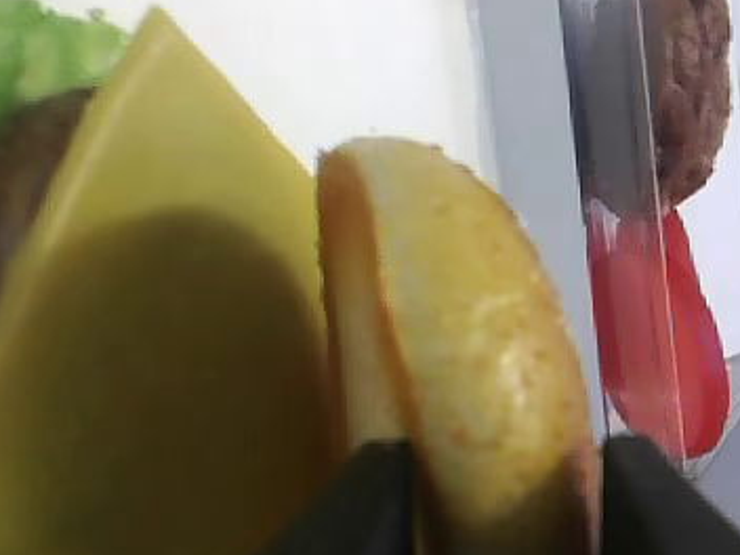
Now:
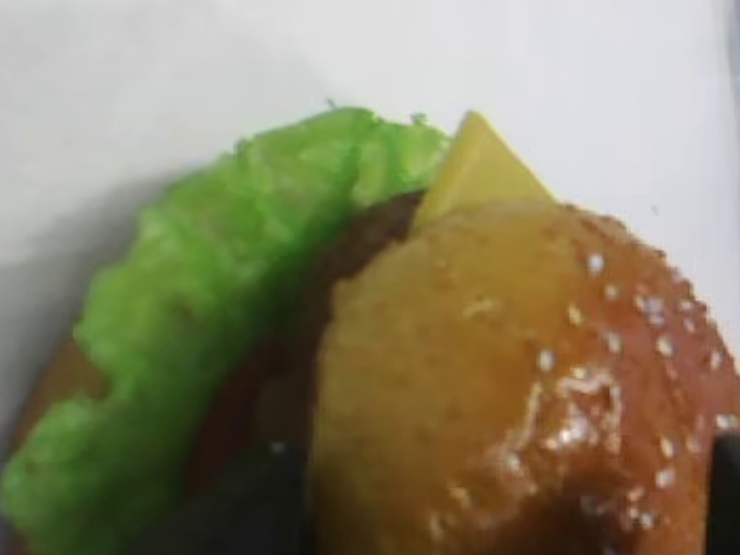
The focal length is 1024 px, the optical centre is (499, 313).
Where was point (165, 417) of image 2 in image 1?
out of view
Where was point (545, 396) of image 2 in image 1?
moved
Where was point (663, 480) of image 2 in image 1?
moved
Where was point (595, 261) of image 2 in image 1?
moved
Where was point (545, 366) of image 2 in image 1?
moved
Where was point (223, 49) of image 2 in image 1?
out of view
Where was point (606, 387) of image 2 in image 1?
moved
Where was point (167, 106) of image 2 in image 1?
out of view
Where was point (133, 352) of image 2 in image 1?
out of view
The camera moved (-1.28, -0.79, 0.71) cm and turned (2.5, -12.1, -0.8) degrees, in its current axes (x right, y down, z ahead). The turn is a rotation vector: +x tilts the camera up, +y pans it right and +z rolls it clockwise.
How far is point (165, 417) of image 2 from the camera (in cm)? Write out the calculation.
Same point in image 1: out of view, so can't triangulate
Depth: about 12.8 cm
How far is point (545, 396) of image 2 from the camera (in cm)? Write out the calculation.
Same point in image 1: it moved, so can't triangulate
Depth: about 11.3 cm
